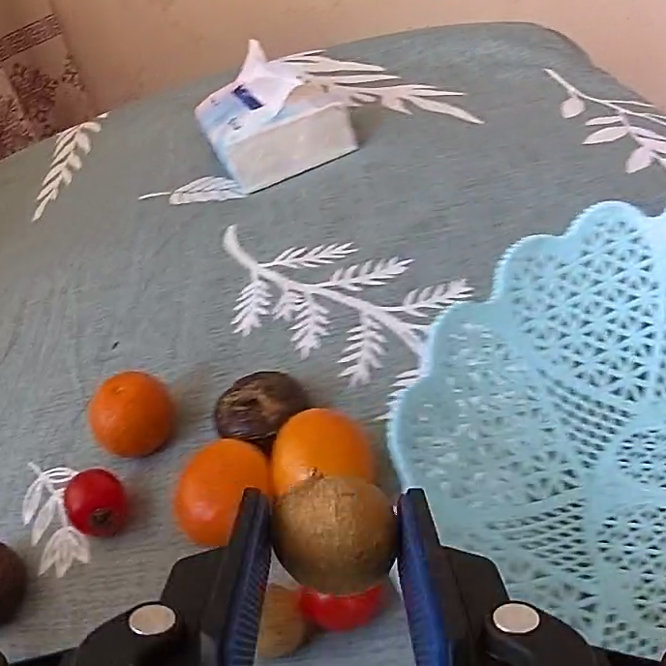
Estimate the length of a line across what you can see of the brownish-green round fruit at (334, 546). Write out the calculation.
Real size ≈ 2.4 cm
Endpoints: (334, 476), (334, 594)
Size in the image = 594 - 476 = 118 px
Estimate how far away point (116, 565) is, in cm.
22.2
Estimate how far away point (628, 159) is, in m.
0.32
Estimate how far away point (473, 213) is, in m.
0.33
